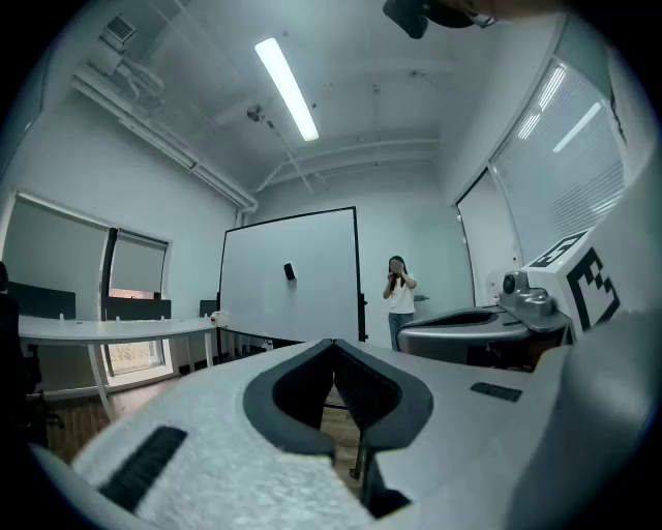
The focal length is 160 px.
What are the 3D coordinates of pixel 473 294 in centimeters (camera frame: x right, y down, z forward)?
(197.2, 42.4, 172.2)

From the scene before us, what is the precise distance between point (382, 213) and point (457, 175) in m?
1.202

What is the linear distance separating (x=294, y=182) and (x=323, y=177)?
23.35 inches

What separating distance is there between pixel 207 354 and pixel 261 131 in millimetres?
2973

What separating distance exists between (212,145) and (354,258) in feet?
8.928

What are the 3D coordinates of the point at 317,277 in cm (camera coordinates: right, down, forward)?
(-9.3, 8.5, 95.9)

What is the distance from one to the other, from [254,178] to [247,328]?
281.2cm

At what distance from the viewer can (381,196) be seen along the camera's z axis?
7.419 feet

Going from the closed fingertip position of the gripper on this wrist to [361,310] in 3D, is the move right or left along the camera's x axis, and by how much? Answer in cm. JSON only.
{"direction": "right", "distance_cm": 16.1}

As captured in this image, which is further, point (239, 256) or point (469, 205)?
point (469, 205)

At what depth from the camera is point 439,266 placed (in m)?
1.911

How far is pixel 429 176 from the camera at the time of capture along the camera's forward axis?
83.78 inches

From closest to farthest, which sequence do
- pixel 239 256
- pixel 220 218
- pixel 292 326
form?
pixel 292 326
pixel 239 256
pixel 220 218

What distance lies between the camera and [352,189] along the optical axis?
2.387m

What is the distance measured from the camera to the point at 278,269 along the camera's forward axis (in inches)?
40.58

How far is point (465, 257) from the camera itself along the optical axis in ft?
5.964

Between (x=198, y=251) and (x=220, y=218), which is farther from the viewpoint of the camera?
(x=220, y=218)

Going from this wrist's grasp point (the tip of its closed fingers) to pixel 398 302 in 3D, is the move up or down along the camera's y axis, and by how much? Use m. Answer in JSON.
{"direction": "down", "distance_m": 0.398}

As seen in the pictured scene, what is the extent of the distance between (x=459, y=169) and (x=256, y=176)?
132.19 inches

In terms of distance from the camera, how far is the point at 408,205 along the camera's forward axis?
2143 mm

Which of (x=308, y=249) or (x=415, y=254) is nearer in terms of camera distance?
(x=308, y=249)

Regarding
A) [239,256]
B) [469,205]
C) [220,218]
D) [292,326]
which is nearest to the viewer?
[292,326]

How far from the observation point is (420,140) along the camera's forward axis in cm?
182.7

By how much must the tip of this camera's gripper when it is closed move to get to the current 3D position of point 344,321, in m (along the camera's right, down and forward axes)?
(0.068, 0.281, 0.768)

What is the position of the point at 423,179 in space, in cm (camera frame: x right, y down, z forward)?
(148.8, -137.9, 214.5)

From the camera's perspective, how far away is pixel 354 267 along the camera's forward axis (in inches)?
36.03

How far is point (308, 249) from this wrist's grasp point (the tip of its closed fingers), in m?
0.917
